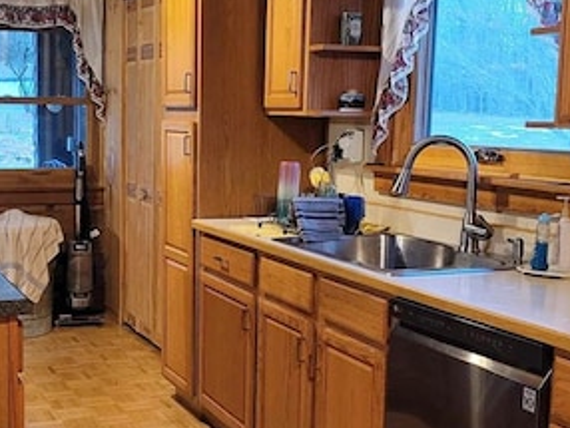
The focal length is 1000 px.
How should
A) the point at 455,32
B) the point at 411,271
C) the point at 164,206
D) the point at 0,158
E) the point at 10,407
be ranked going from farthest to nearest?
the point at 0,158, the point at 164,206, the point at 455,32, the point at 411,271, the point at 10,407

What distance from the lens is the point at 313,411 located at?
3.26 meters

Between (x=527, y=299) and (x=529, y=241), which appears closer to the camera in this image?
(x=527, y=299)

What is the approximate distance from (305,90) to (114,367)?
1992mm

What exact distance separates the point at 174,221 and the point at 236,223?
1.55 feet

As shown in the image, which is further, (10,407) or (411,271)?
(411,271)

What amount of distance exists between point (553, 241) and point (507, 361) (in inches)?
27.3

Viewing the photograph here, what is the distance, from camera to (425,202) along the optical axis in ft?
12.2

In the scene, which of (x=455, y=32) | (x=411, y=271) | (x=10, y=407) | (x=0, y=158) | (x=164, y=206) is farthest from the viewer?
(x=0, y=158)

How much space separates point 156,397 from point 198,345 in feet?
1.81

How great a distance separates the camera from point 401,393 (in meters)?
2.75

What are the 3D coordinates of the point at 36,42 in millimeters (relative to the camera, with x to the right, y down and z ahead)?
(-1555, -1076, 6189)

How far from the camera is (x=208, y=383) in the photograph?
13.5 ft

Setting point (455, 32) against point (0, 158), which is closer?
point (455, 32)

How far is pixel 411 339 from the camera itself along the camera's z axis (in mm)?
2699

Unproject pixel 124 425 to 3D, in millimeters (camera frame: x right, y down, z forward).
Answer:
(-683, 902, 4173)

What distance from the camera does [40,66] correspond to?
621 centimetres

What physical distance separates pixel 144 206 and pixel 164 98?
1.14 metres

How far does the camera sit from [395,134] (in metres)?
3.89

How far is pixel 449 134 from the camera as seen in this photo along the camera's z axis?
12.1ft

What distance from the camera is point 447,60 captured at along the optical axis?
12.2 feet

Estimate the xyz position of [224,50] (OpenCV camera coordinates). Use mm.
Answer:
(-259, -686, 4237)

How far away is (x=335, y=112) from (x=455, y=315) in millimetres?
1520
